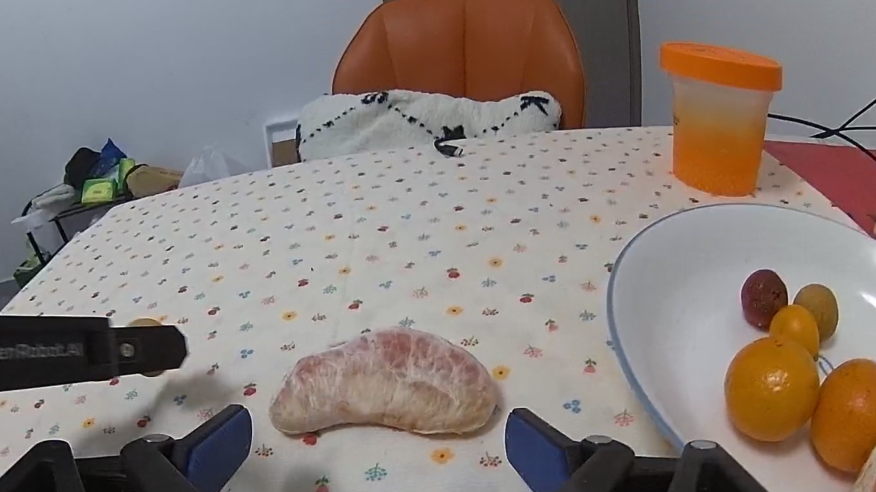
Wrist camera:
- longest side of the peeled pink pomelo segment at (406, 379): 8 cm
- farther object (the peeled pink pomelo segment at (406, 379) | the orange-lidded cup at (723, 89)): the orange-lidded cup
